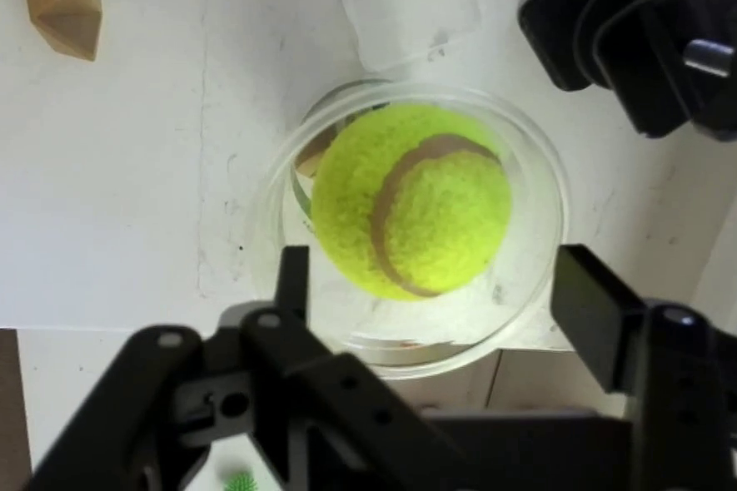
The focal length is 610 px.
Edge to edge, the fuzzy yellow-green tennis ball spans 5.8 centimeters.
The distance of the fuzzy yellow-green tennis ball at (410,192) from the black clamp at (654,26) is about 9.9 centimeters.
